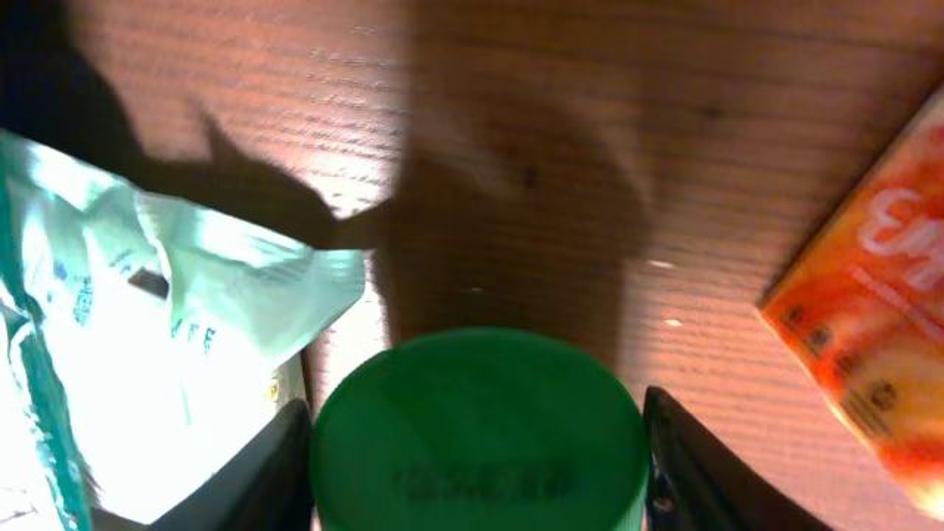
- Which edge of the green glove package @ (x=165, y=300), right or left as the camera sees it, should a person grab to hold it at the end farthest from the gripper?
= left
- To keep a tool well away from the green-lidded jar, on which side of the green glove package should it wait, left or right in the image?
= left
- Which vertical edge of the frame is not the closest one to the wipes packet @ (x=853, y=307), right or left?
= left
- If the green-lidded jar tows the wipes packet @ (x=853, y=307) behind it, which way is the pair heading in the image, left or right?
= left
